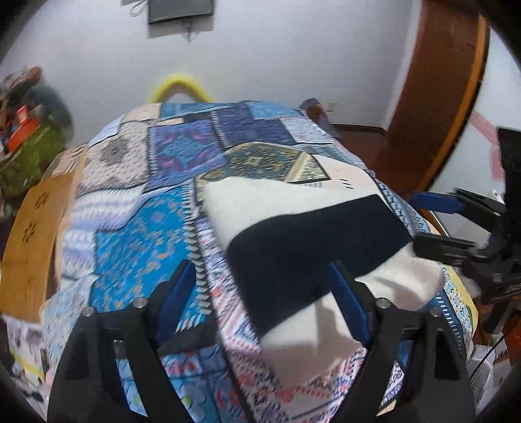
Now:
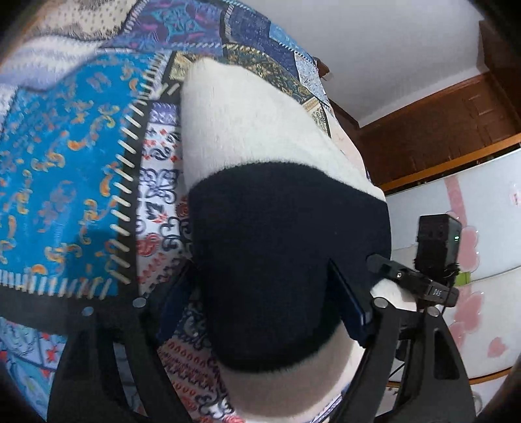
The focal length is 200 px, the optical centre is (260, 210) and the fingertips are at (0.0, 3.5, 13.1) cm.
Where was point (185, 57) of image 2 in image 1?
[203, 179]
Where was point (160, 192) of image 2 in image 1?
[219, 265]
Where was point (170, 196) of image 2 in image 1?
[224, 265]
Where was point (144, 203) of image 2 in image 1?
[211, 273]
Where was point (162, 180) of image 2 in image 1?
[217, 258]
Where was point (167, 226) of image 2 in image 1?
[226, 280]
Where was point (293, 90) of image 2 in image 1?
[282, 160]
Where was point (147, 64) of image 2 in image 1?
[181, 197]
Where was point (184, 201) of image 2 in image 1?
[230, 265]
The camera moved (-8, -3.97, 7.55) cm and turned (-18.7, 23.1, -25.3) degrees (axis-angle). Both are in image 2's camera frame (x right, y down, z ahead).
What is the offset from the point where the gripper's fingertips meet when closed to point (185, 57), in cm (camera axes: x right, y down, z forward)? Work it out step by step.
In image 1: (203, 179)
Lens distortion: too large to triangulate
Depth ≈ 17.7 cm
Right of the camera ≈ -9.1 cm
Down from the camera ≈ -18.6 cm
Offset = (right, down, depth) - fingertips = (-9.1, -18.6, 17.7) - (0.0, 3.5, 13.1) = (-9.1, -22.1, 4.6) cm
If I closed now, would that point be between the fingertips? no
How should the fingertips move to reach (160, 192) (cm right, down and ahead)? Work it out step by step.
In image 1: (219, 265)
Lens distortion: too large to triangulate
Depth ≈ 12.3 cm
Right of the camera ≈ -6.8 cm
Down from the camera ≈ -1.2 cm
Offset = (right, down, depth) - fingertips = (-6.8, -1.2, 12.3) - (0.0, 3.5, 13.1) = (-6.8, -4.7, -0.8) cm
If I closed now, would that point be between the fingertips? no
